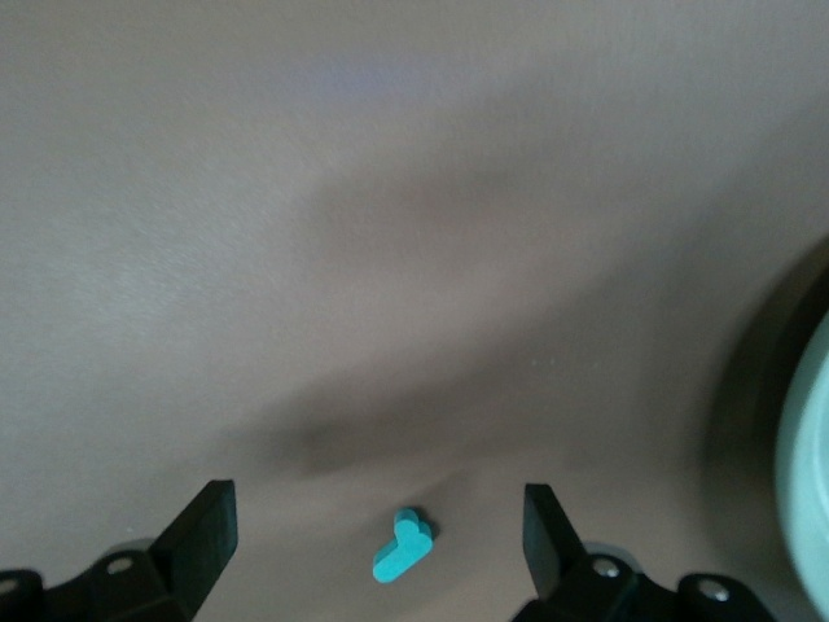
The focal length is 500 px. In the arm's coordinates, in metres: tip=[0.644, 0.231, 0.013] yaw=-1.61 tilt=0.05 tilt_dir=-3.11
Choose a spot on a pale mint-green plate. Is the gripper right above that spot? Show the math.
Pale mint-green plate: at (801, 467)
Spot straight below the gripper: (386, 472)
Offset right in the picture ≈ 0.132 m
Offset up in the picture ≈ 0.011 m
Picture right, in the arm's axes = (cos(yaw), sin(yaw)) = (cos(-1.61), sin(-1.61)) = (-0.039, -0.999)
Picture up, in the arm's axes = (-sin(yaw), cos(yaw)) = (0.999, -0.039)
Move = offset right · picture right + offset up · picture up = 0.132 · (-0.039, -0.999) + 0.011 · (0.999, -0.039) = (0.006, -0.132) m
Goal = tip + move = (0.644, 0.231) + (0.006, -0.132) = (0.650, 0.099) m
Distance to move = √(0.006² + (-0.132)²) = 0.132 m
Lined up (within 0.02 m)? 0.132 ≥ 0.02, so no
